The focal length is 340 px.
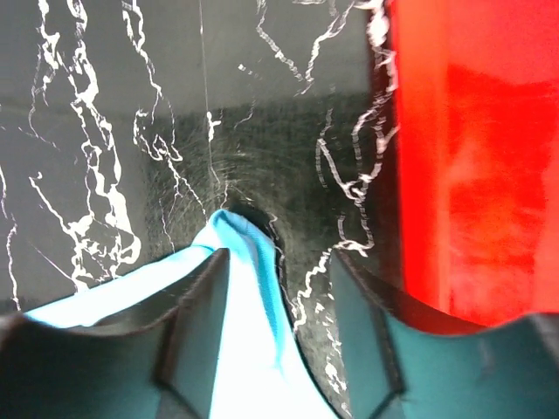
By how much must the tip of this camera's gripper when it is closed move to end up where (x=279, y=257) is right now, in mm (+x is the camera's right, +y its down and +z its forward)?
(-1, 7, 54)

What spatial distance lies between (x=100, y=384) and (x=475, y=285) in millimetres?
188

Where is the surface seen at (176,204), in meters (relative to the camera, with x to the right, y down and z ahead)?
(-0.065, -0.005, 0.209)

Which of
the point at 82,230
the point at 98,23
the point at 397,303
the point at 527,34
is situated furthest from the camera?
the point at 82,230

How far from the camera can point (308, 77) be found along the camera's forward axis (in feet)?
0.594

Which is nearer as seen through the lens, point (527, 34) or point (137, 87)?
point (527, 34)

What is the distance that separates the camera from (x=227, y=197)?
7.96 inches

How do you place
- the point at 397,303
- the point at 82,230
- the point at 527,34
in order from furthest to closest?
the point at 82,230 > the point at 527,34 > the point at 397,303

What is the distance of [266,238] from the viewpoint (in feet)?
0.655

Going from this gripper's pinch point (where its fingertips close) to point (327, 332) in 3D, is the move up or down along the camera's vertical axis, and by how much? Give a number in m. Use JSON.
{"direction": "down", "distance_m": 0.052}

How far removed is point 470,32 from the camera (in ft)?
0.535

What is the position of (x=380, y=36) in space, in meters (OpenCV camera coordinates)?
(0.049, -0.089, 0.171)

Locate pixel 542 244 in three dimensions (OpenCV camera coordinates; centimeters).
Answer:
(13.4, 1.6, 17.4)

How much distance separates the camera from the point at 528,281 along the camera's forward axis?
0.179m

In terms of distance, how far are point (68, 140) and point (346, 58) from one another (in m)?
0.177

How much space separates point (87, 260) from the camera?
0.754 feet

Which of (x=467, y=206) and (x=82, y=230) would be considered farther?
(x=82, y=230)

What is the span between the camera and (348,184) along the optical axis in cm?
18.7

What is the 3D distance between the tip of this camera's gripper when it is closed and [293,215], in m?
0.051

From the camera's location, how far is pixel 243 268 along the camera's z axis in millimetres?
185

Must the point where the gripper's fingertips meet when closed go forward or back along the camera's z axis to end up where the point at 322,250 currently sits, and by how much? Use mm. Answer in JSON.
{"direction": "forward", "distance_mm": 48}

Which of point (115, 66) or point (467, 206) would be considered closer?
point (467, 206)

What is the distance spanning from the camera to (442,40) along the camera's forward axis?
0.166 meters

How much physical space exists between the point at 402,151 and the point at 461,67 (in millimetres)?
48

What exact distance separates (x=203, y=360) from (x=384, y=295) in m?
0.058

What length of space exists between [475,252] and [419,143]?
0.066 meters
